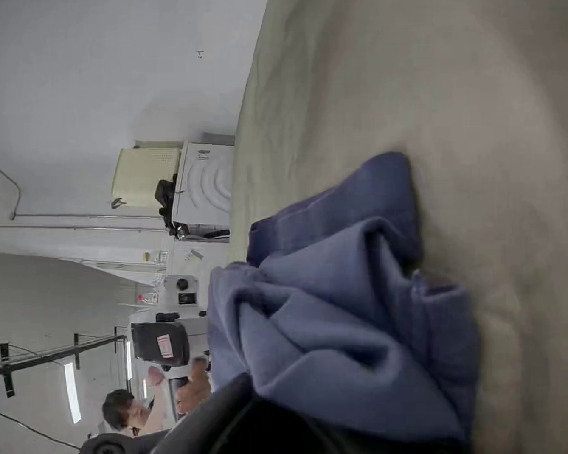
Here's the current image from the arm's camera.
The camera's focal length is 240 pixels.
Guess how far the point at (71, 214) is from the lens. about 181.6 centimeters
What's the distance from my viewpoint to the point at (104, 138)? about 140.6 centimeters
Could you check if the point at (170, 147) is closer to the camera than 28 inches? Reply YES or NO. NO
